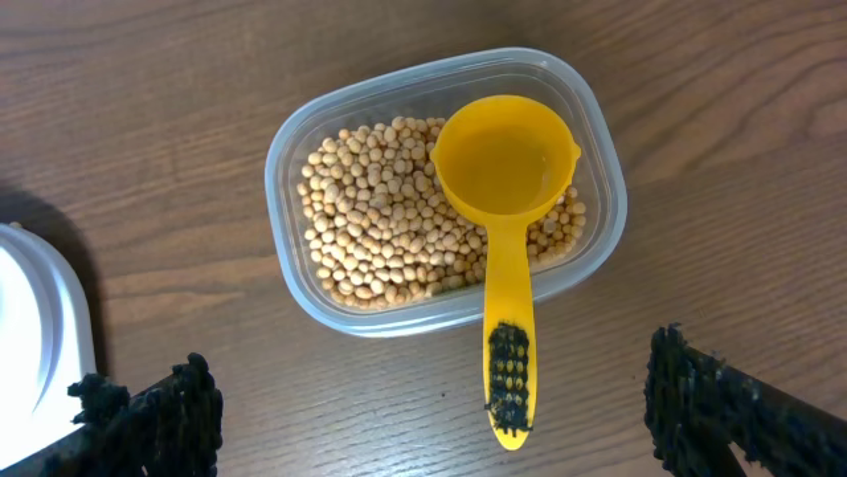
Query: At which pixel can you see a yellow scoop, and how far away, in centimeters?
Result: [507, 286], 18 cm
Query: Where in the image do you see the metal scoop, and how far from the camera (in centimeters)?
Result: Not in this picture.
